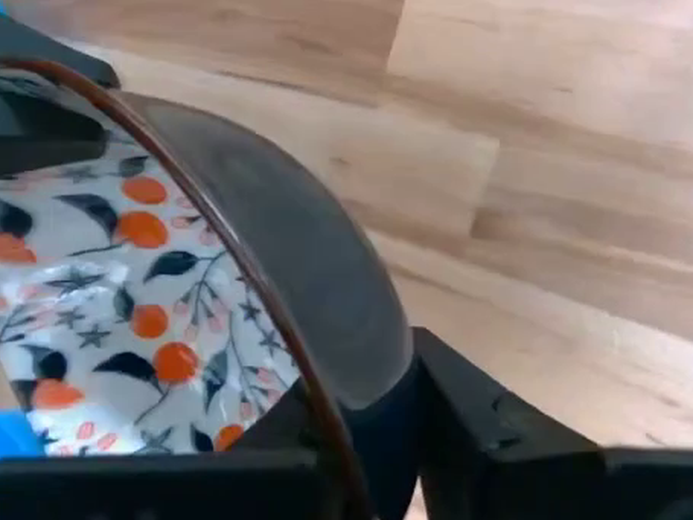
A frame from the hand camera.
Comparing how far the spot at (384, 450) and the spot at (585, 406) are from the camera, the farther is the spot at (585, 406).
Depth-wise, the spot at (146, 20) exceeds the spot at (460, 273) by 0.068 m.
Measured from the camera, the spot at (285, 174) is 0.092 m away.
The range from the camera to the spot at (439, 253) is 0.189 m.
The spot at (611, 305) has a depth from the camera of 0.164 m.
